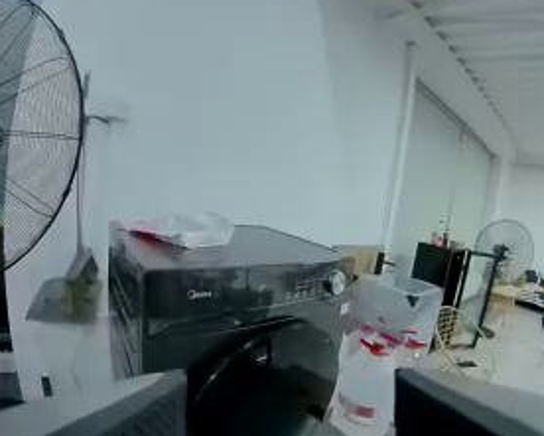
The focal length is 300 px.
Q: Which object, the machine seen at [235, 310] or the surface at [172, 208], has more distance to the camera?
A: The surface at [172, 208].
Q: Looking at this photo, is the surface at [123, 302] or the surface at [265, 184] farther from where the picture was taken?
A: The surface at [265, 184].
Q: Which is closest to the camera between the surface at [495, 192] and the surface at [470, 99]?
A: The surface at [470, 99].
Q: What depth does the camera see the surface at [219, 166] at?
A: About 4.6 feet.
